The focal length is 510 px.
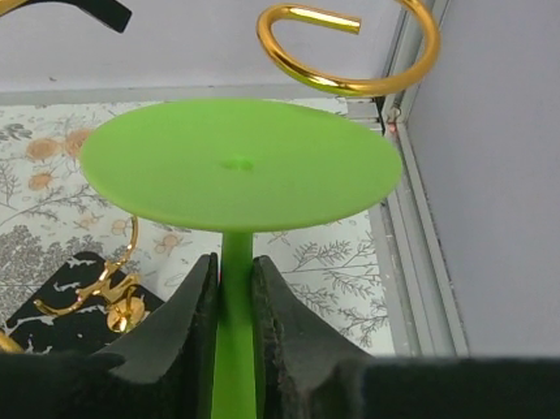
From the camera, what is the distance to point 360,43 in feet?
1.713

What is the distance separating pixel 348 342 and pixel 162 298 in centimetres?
32.3

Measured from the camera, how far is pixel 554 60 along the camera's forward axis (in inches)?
12.44

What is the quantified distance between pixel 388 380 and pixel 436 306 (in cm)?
43.5

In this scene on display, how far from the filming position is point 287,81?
548mm

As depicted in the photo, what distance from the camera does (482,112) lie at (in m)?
0.407

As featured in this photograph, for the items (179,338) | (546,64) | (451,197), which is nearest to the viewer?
(179,338)

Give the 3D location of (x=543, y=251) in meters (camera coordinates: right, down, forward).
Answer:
(0.166, 0.027, 0.336)

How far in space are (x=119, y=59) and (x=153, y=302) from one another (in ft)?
0.896

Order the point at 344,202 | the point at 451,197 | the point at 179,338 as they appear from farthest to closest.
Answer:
1. the point at 451,197
2. the point at 344,202
3. the point at 179,338

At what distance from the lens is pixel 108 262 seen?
0.383m

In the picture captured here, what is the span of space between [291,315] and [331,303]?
1.005 feet

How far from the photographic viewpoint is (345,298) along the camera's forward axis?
1.315 ft

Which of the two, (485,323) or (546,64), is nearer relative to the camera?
(546,64)

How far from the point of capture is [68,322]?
0.355 meters

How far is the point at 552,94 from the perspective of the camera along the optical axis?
319 mm

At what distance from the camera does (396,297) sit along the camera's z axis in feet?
1.350

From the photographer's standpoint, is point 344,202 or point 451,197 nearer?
point 344,202

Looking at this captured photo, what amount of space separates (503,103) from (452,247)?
145 millimetres

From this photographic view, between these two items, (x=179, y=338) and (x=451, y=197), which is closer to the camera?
(x=179, y=338)

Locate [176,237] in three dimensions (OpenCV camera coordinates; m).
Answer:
(-0.087, 0.023, 0.422)

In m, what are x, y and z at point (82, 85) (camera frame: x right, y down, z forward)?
(-0.212, -0.134, 0.530)

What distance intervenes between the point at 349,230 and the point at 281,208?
338 millimetres
